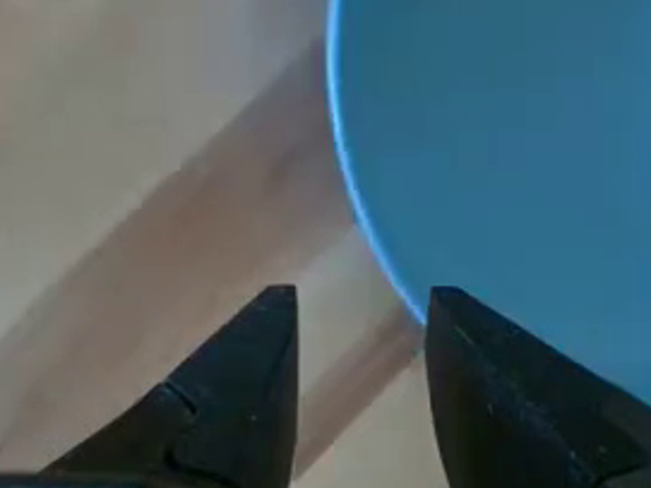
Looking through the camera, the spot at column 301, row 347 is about 21.8 cm away.
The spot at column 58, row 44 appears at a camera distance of 18.0 cm.
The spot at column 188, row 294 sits 20.4 cm from the camera.
